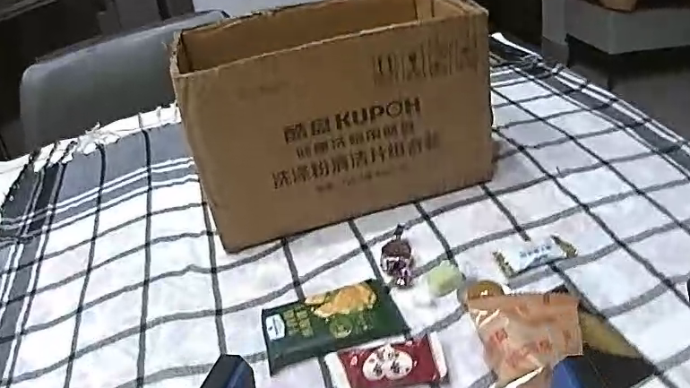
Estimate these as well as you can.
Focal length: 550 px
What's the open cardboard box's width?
22.9 cm.

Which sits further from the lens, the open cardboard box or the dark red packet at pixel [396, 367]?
The open cardboard box.

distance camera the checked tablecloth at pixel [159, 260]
42.6 cm.

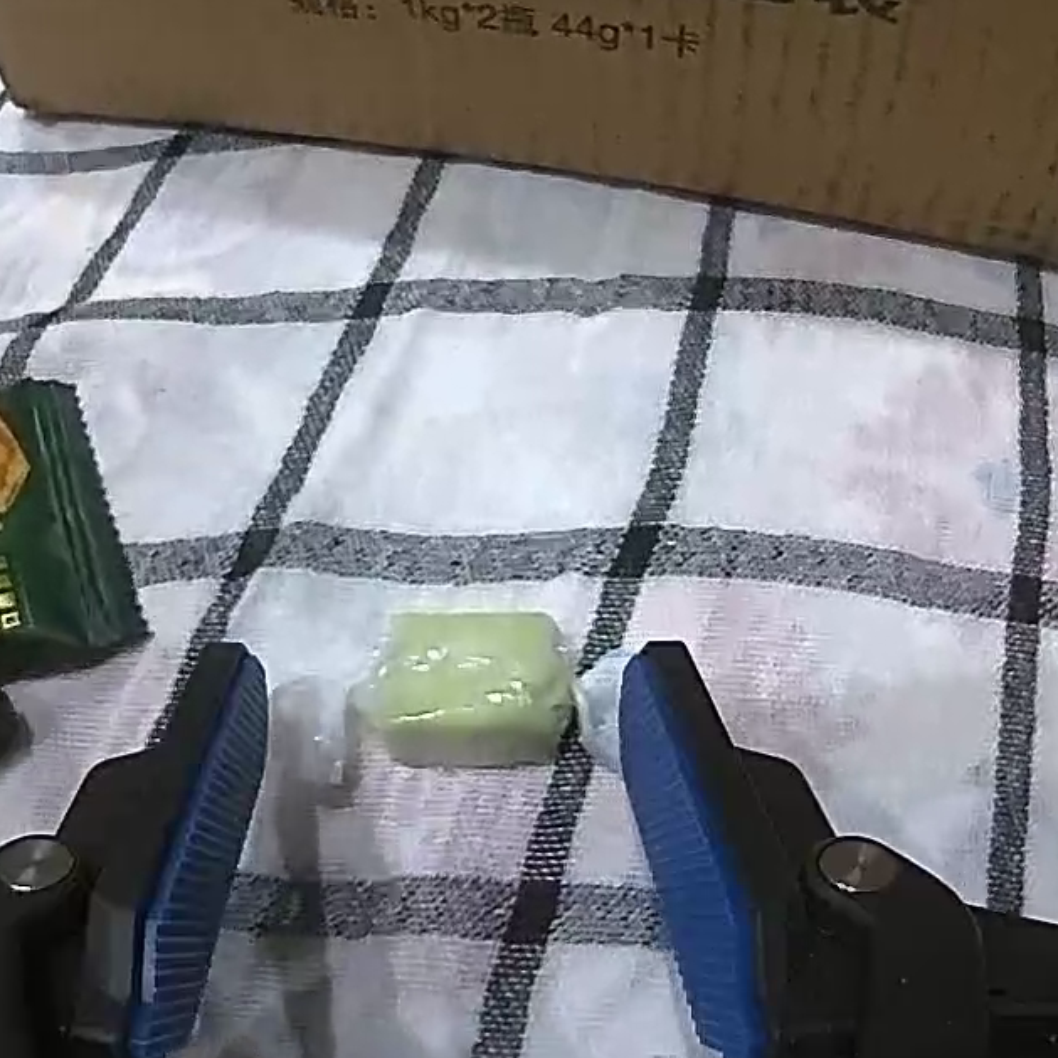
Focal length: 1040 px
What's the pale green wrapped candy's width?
2.8 cm.

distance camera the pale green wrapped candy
12.6 cm.

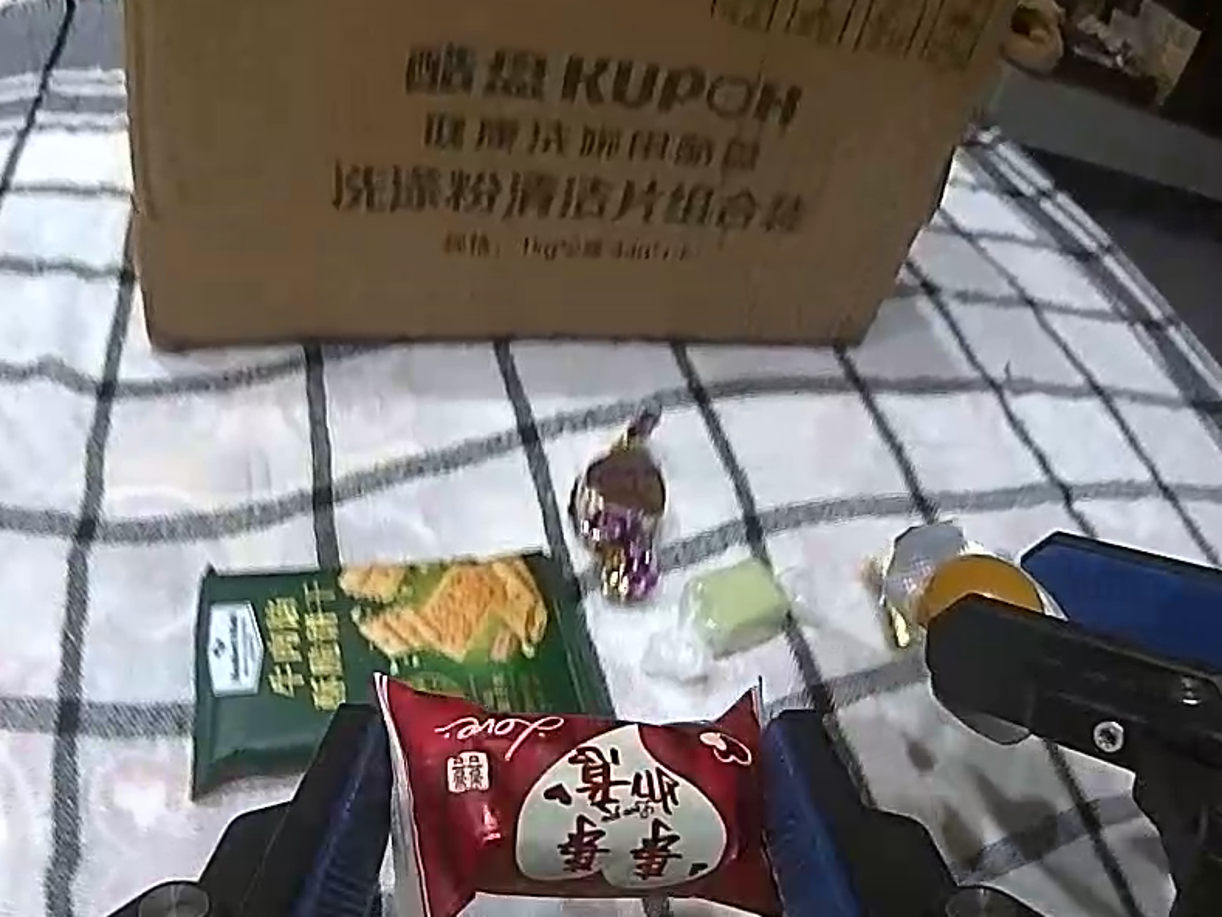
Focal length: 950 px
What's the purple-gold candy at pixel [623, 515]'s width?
2.4 cm.

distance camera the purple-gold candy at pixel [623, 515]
22.5 cm.

